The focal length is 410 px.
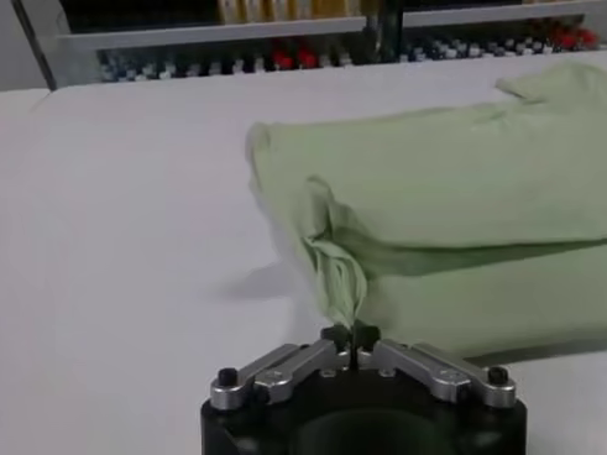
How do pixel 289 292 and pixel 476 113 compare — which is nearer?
pixel 289 292

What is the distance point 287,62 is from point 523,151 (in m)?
1.050

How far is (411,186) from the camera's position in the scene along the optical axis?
357 mm

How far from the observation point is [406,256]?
11.23 inches

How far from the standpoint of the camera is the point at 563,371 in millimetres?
219

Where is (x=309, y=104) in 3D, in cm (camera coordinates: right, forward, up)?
(0.8, 51.8, 15.5)

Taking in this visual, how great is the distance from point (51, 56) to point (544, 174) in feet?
4.258

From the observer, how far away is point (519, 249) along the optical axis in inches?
11.36

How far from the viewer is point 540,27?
58.28 inches

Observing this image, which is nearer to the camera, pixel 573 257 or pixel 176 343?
pixel 176 343

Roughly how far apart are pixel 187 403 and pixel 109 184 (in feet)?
0.823

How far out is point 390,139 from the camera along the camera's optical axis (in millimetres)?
423

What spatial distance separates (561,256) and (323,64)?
3.977 ft

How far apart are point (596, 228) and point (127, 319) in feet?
1.131

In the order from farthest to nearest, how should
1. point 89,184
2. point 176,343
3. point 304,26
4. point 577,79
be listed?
point 304,26
point 577,79
point 89,184
point 176,343

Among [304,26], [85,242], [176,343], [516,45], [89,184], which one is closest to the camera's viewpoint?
[176,343]

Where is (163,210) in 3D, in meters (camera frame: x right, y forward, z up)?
(-0.119, 0.357, 0.014)

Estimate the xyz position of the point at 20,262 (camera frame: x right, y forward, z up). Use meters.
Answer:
(-0.211, 0.313, -0.026)

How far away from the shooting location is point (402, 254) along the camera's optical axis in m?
0.287

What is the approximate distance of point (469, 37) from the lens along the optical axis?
59.16 inches

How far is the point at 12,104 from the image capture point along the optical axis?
56.0cm

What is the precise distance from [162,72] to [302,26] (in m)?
0.466

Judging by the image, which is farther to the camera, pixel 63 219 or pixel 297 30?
pixel 297 30
